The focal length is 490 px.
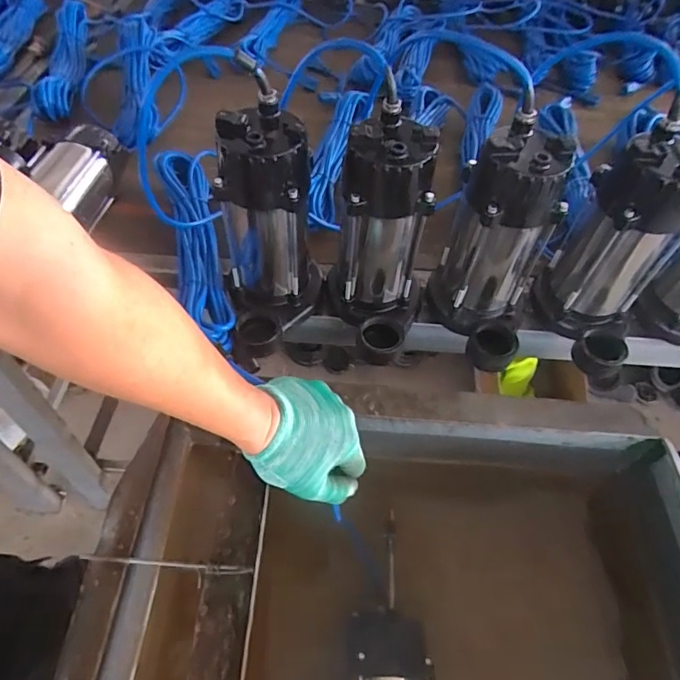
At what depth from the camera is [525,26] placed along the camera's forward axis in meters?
1.105

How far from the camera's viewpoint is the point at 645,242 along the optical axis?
518 mm

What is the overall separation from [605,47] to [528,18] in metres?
0.208

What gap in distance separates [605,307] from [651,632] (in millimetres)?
357

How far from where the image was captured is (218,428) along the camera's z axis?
1.293ft

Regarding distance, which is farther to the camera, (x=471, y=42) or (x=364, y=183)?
(x=471, y=42)

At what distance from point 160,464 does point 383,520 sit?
0.281 m

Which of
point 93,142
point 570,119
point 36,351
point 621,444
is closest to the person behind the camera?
point 36,351

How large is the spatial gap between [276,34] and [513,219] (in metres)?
0.874

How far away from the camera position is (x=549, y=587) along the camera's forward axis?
1.871 ft

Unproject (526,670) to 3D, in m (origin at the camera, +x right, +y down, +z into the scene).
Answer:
(0.203, 0.359, 0.534)

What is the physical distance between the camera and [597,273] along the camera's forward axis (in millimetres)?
563

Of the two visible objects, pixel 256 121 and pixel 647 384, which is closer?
pixel 256 121

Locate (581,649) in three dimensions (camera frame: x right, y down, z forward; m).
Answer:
(0.263, 0.336, 0.533)

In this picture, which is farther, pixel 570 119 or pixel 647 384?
pixel 647 384

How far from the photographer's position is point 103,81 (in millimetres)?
1038

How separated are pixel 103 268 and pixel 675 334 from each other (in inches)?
25.52

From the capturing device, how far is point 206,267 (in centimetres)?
63.2

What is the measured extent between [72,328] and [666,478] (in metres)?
0.575

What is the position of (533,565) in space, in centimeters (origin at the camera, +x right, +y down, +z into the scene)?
(23.0, 26.9, 58.4)

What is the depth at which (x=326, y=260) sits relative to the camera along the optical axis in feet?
2.296

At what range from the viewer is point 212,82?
977mm

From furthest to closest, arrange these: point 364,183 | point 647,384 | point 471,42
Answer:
point 647,384 → point 471,42 → point 364,183
